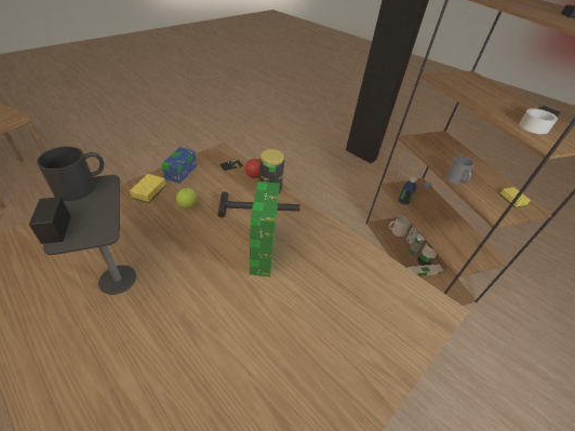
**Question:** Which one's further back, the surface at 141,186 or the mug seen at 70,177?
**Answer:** The surface at 141,186.

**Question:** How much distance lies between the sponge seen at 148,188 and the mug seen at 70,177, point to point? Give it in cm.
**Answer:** About 45.0 centimetres.

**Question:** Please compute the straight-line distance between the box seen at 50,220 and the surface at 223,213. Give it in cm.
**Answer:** About 55.5 centimetres.

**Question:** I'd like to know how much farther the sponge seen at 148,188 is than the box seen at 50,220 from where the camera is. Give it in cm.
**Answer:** About 54.1 centimetres.

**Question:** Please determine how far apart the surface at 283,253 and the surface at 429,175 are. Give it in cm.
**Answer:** About 206.2 centimetres.

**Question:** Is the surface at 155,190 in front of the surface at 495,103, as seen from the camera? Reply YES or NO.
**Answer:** YES.

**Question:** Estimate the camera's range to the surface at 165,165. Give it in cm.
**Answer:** About 120.3 centimetres.

